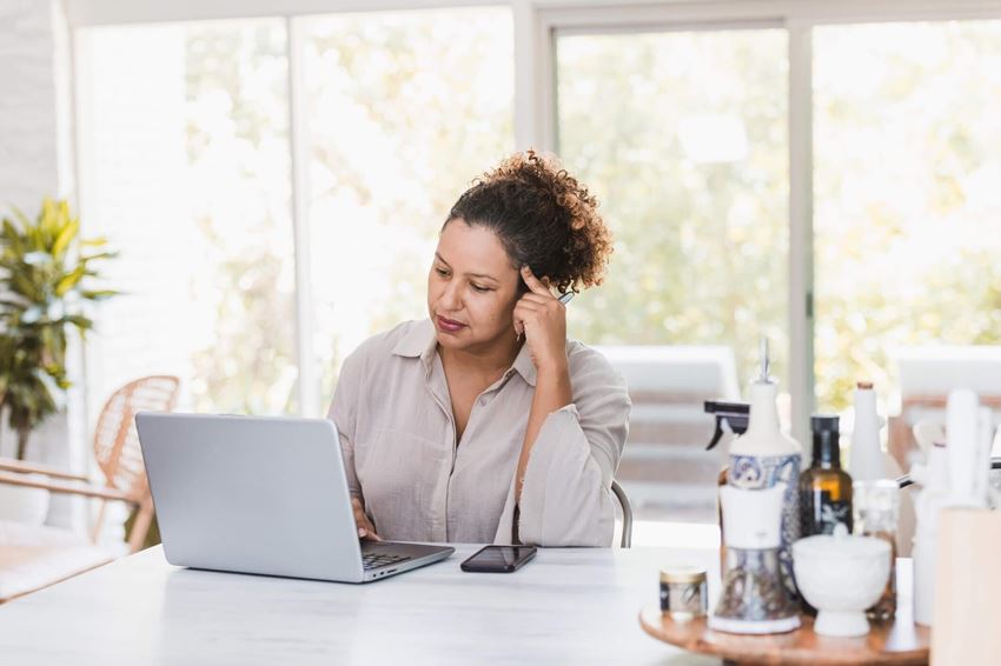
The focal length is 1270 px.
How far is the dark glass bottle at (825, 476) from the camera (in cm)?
147.3
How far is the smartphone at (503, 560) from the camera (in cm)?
193.1
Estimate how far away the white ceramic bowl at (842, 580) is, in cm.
139.6
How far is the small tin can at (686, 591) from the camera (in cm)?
149.0
